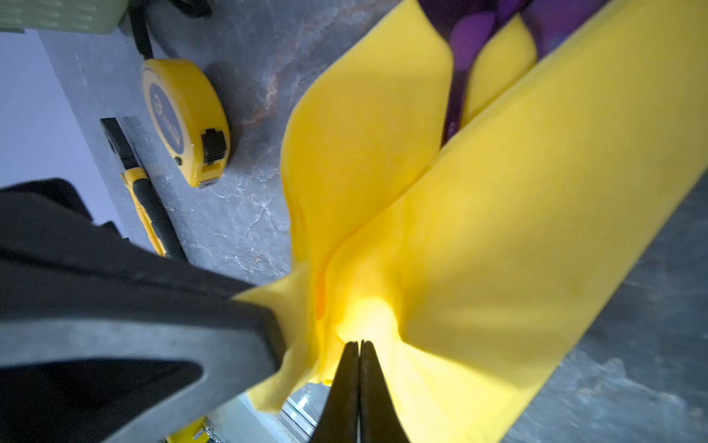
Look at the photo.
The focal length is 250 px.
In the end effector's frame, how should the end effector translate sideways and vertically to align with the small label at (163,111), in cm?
10.5 centimetres to the left, 7.3 centimetres up
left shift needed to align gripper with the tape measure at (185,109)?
yes
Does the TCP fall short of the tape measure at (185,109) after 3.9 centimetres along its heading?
yes
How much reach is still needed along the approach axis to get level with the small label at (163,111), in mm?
84 millimetres
